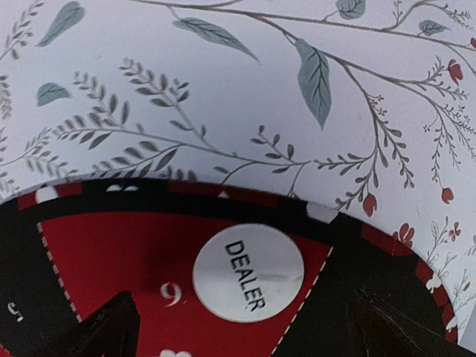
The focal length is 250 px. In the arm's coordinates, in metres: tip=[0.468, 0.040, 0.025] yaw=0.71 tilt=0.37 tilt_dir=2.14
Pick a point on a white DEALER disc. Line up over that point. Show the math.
White DEALER disc: pixel (248, 269)
Where the gripper would land: (241, 294)
Offset right in the picture ~ 0.004 m
Offset up in the picture ~ 0.012 m
Picture right, in the arm's axes = (cos(yaw), sin(yaw)) = (cos(0.71), sin(0.71)) = (0.758, 0.652)
Picture up, in the arm's axes = (-sin(yaw), cos(yaw)) = (-0.652, 0.758)
Move = offset right * picture right + offset up * picture up = 0.004 * (0.758, 0.652) + 0.012 * (-0.652, 0.758) = (-0.005, 0.012) m
Goal = tip + move = (0.468, 0.040) + (-0.005, 0.012) = (0.463, 0.052) m
Distance to move = sqrt((-0.005)**2 + 0.012**2) = 0.013 m
Lined up to begin with (within 0.02 m)? 0.013 < 0.02, so yes
